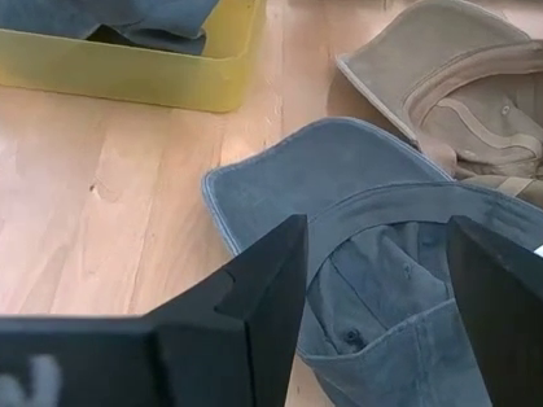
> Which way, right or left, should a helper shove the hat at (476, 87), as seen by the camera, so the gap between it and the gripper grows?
right
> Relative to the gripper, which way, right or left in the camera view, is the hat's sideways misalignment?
right
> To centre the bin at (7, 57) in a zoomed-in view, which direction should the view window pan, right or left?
left
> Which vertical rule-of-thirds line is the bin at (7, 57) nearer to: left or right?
left
